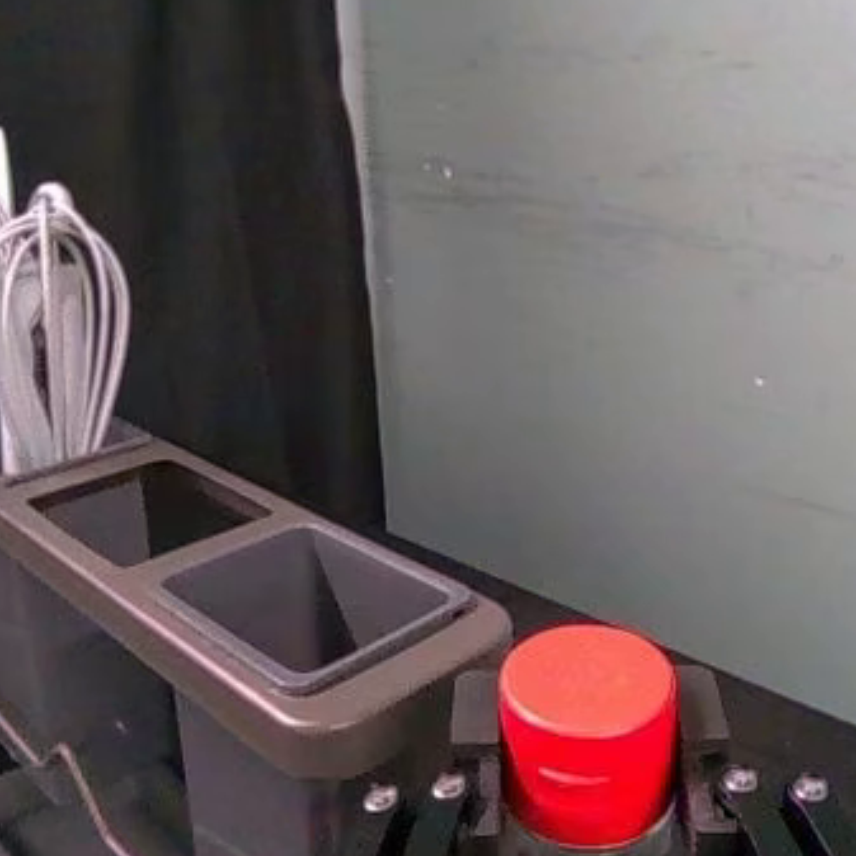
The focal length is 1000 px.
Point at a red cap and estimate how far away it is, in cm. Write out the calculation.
Position in the image: (588, 692)
Opposite edges: (588, 626), (588, 844)
Span in the image = 844 - 626 = 218 px
Real span ≈ 2.9 cm
Distance = focal length × real span / span in the image = 1000 × 2.9 / 218 = 13.3 cm
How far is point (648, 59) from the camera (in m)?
0.768
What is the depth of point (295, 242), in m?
0.967
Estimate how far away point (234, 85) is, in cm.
92.0
